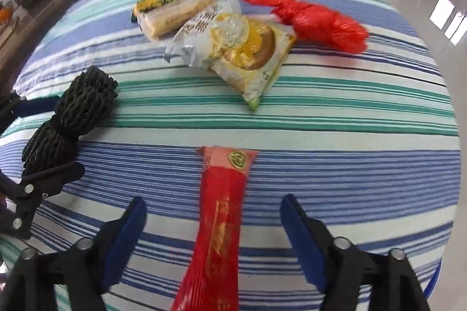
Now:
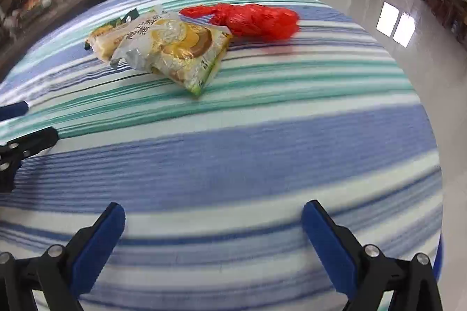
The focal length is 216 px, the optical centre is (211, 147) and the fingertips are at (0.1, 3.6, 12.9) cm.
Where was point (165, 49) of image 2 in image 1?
[226, 55]
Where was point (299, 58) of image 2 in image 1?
[359, 77]
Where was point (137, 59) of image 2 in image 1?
[193, 57]
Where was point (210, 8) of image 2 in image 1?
[274, 0]
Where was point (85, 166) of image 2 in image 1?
[132, 163]
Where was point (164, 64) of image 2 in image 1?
[223, 70]
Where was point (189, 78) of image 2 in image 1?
[249, 91]
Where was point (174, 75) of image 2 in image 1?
[232, 83]
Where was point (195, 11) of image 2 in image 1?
out of view
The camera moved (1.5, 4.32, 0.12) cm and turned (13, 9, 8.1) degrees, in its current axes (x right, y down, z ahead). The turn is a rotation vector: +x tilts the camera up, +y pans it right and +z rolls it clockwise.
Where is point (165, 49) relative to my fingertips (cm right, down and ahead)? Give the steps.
Match in image 1: (226, 55)
Lens distortion: large, but it has little effect on this depth
With the camera's turn undone = (226, 55) rotated by (-13, -9, -8.1) degrees = (183, 109)
Disparity in y = 109 - 49 = 60 px
Pixels from centre = 109 - 147 = -38 px
Depth = (focal length * move down - pixels from centre * move ahead) / disparity = (216 * 4.32 - (-38) * 0.12) / 60 = (933.12 - (-4.56)) / 60 = 937.68 / 60 = 15.6 cm
Right of the camera: about -3.7 cm
Down from the camera: about -7.7 cm
Offset = (right, down, depth) - fingertips = (-3.7, -7.7, 15.6) - (0.1, 3.6, 12.9) = (-3.8, -11.3, 2.7) cm
If I closed now, would that point be between the fingertips? no
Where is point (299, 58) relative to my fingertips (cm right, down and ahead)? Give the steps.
Match in image 1: (359, 77)
Lens distortion: too large to triangulate
Depth by eye: about 17.8 cm
Right of the camera: about 8.3 cm
Down from the camera: about -8.3 cm
Offset = (right, down, depth) - fingertips = (8.3, -8.3, 17.8) - (0.1, 3.6, 12.9) = (8.2, -11.9, 4.9) cm
If I closed now, would that point be between the fingertips? no
